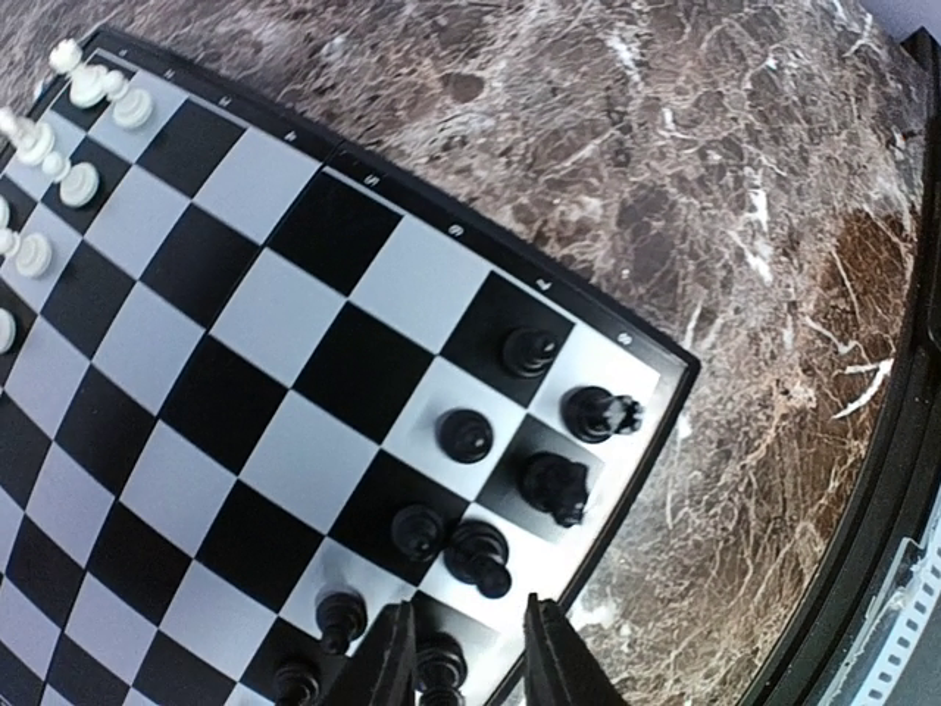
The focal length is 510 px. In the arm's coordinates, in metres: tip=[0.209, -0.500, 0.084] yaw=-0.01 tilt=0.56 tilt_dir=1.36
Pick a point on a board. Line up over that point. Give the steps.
Board: at (294, 316)
Where the gripper would land: (448, 562)
Gap right in the picture ≈ -0.045 m
Gap up in the picture ≈ 0.073 m
Picture right, in the arm's axes = (cos(yaw), sin(yaw)) = (cos(-0.01), sin(-0.01)) = (1.000, -0.010)
Picture up, in the arm's axes = (-sin(yaw), cos(yaw)) = (0.010, 1.000)
Move = gap right * picture right + gap up * picture up = -0.045 * (1.000, -0.010) + 0.073 * (0.010, 1.000) = (-0.044, 0.073) m
Goal = tip + move = (0.209, -0.500) + (-0.044, 0.073) = (0.165, -0.427) m
Length of the move = sqrt((-0.044)^2 + 0.073^2) = 0.085 m
Lined up to begin with (within 0.02 m)? 0.085 >= 0.02, so no
